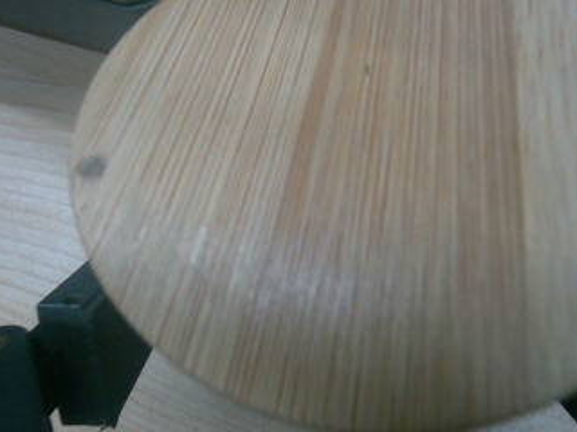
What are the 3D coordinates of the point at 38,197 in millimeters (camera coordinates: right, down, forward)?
(-83, -6, 130)

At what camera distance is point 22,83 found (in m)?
0.154

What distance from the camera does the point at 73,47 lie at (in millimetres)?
162

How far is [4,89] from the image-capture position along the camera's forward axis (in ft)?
0.502

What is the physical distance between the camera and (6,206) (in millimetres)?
129

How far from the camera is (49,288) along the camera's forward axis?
0.116 metres

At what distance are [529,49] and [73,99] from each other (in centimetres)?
15.4

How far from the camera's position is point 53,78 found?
0.154 metres

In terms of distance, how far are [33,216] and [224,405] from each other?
0.285 feet

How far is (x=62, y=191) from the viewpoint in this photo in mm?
130

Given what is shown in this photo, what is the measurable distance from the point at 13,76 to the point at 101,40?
0.052 meters

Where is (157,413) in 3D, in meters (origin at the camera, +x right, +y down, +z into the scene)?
(-0.033, 0.050, 0.098)

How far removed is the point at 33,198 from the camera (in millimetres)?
130

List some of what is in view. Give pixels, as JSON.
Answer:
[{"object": "wooden-lidded jar", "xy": [379, 198]}]
